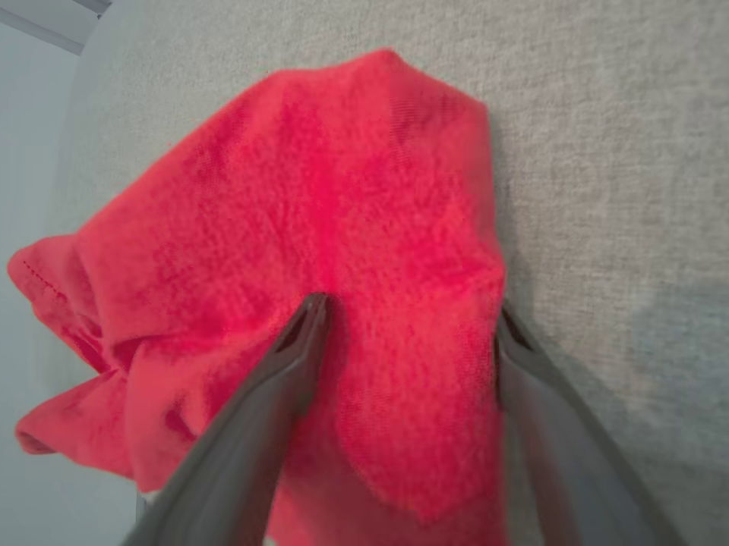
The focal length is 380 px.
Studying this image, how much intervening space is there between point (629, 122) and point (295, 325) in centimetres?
9.7

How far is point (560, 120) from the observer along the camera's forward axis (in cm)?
9.6

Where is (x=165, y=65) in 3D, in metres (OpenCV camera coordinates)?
(-0.135, -0.142, 0.257)

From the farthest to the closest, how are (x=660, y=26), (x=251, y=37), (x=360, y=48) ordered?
(x=251, y=37) → (x=360, y=48) → (x=660, y=26)

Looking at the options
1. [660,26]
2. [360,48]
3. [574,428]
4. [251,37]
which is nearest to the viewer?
[574,428]

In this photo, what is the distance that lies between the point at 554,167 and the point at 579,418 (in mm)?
65

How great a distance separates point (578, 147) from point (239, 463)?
10.4cm

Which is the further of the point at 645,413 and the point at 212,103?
the point at 212,103

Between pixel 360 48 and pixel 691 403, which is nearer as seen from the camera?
pixel 691 403

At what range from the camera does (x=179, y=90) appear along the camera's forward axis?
238 millimetres

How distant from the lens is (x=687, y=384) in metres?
0.077

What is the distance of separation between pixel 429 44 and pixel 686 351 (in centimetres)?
11.7

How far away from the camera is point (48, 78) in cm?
77.6

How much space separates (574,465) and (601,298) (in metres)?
0.045

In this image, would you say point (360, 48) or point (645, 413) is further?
point (360, 48)

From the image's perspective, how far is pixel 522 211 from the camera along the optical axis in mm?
100

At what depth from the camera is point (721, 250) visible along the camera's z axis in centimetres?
7.4

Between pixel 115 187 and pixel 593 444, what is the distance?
33.5 cm

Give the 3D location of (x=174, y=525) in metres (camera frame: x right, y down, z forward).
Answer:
(-0.027, 0.036, 0.054)

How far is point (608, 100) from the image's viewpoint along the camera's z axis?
9.0 cm

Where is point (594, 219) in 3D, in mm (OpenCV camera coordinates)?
(58, -13, 90)

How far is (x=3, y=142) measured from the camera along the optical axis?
28.46 inches

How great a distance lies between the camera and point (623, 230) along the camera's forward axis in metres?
0.086
